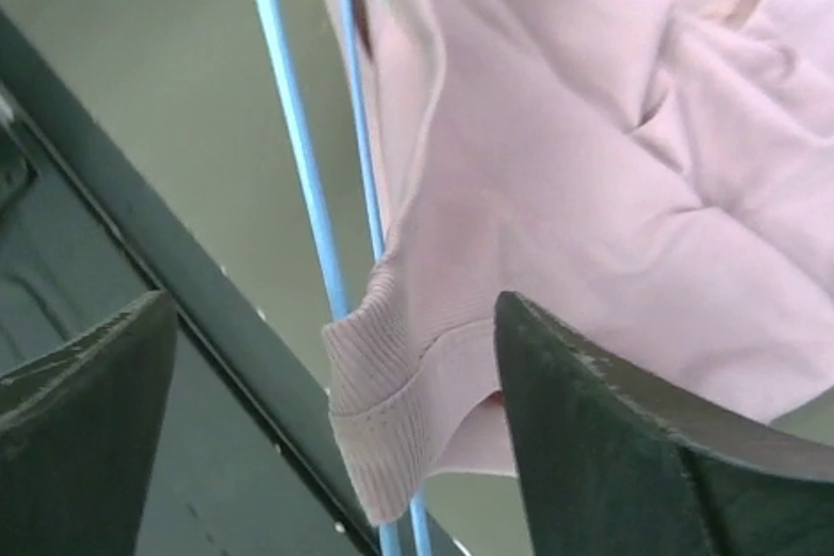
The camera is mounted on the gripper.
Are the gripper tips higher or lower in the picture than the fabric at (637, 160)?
Lower.
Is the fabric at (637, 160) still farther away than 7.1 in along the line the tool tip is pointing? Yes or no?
No.
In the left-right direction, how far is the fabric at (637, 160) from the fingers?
Right 5.4 in.
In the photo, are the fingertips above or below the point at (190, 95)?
Below.
